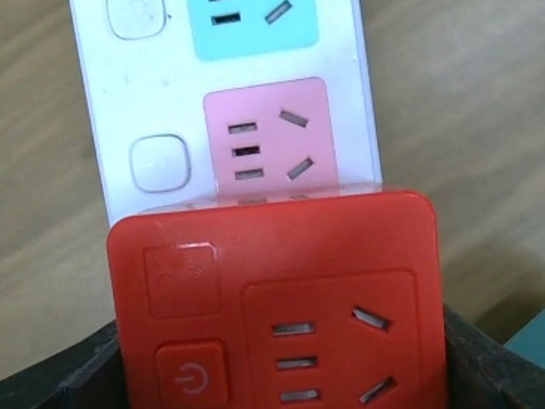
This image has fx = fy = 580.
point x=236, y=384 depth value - 4.1 in.
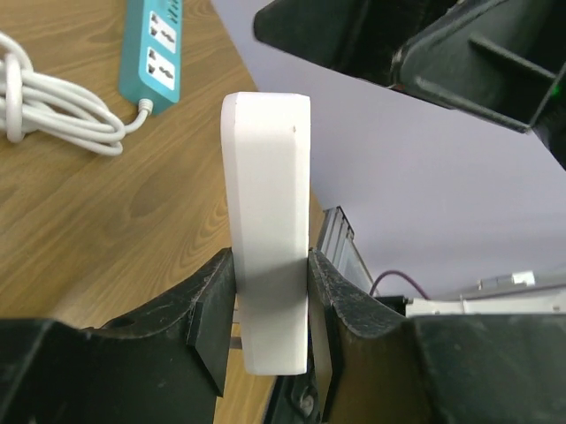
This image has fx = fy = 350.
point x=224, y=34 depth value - 21.3 in.
